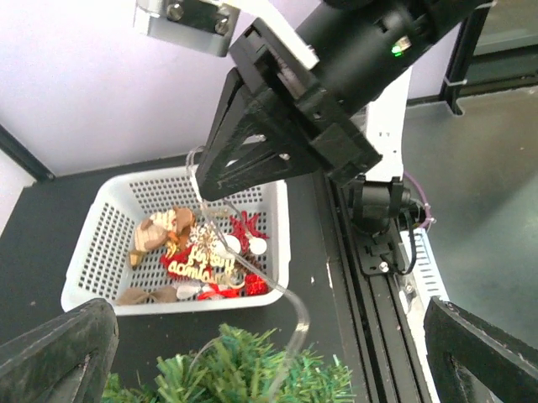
- Which way is the foliage located at (234, 371), left or right of the gripper jaws?
- Left.
- Tell me the along-axis distance from the gripper's tips to the foliage located at (234, 371).
- 3.2 inches.
